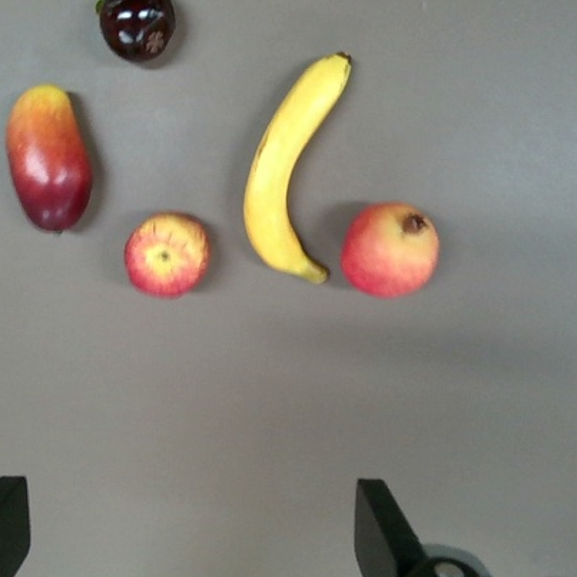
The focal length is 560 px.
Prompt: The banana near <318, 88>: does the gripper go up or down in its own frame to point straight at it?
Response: up

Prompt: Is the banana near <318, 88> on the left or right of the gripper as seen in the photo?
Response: right

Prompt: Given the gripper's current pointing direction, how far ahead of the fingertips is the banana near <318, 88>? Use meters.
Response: roughly 0.296 meters

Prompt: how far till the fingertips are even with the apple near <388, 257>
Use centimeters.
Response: roughly 27.4 centimeters

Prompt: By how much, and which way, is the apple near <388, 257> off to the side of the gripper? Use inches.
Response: 5.3 inches right

